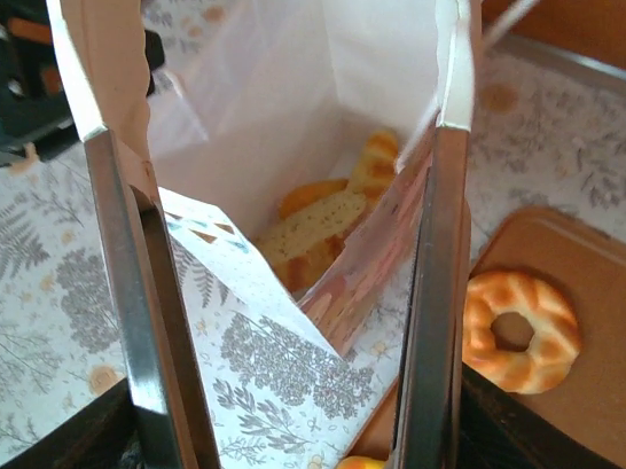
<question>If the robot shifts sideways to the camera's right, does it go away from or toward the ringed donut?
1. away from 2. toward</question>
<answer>2. toward</answer>
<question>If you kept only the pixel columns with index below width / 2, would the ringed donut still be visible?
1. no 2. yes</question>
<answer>1. no</answer>
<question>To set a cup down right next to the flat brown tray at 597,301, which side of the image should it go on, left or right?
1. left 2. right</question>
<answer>2. right</answer>
